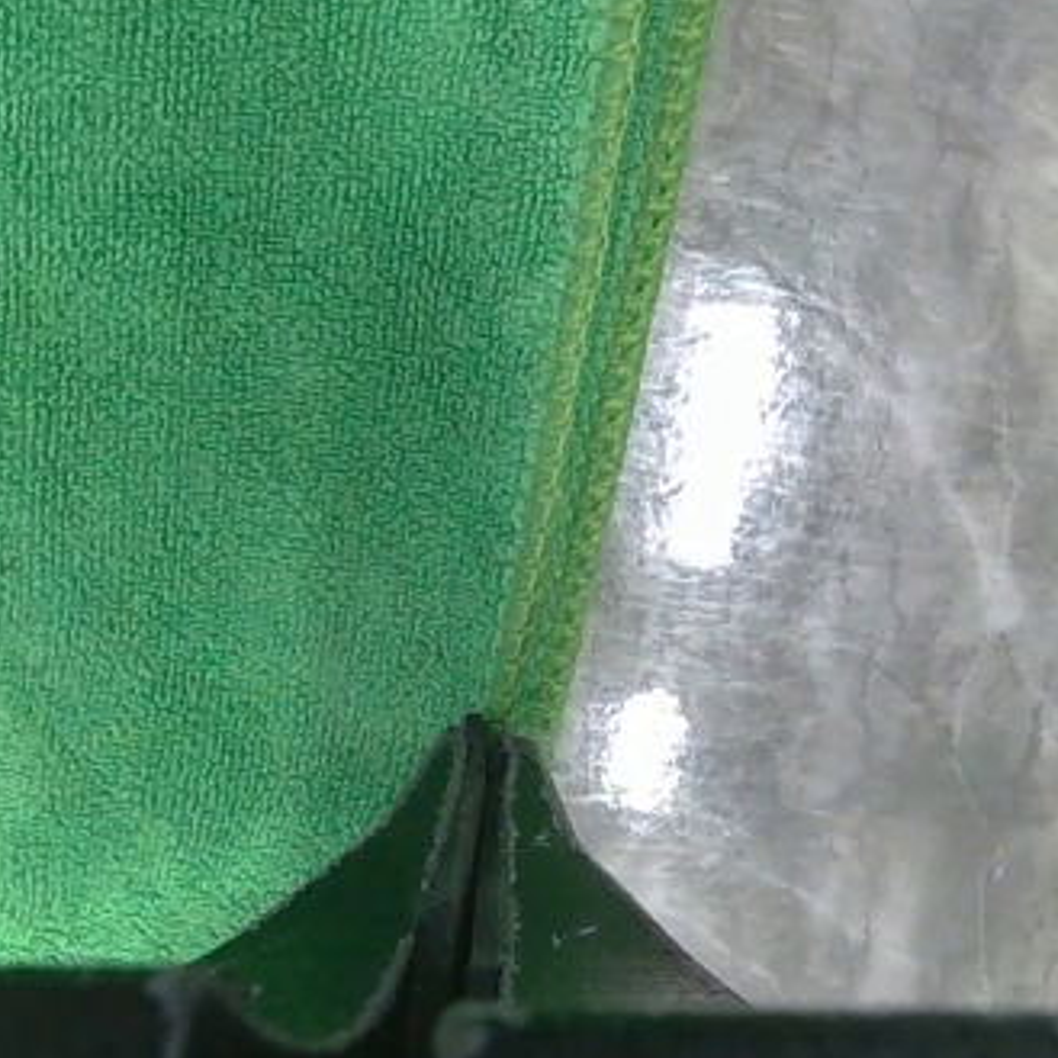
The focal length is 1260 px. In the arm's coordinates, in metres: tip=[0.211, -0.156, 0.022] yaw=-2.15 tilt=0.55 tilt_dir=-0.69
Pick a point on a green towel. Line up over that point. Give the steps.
Green towel: at (88, 258)
Where the gripper would land: (494, 727)
Gap right in the picture ≈ -0.044 m
Gap up in the picture ≈ 0.058 m
Picture right, in the arm's axes = (cos(yaw), sin(yaw)) = (cos(-2.15), sin(-2.15)) = (-0.547, -0.837)
Picture up, in the arm's axes = (-sin(yaw), cos(yaw)) = (0.837, -0.547)
Move = gap right × picture right + gap up × picture up = -0.044 × (-0.547, -0.837) + 0.058 × (0.837, -0.547) = (0.073, 0.005) m
Goal = tip + move = (0.211, -0.156) + (0.073, 0.005) = (0.284, -0.151) m
Distance to move = √(0.073² + 0.005²) = 0.073 m
Lined up before moving (within 0.02 m)? 0.073 ≥ 0.02, so no
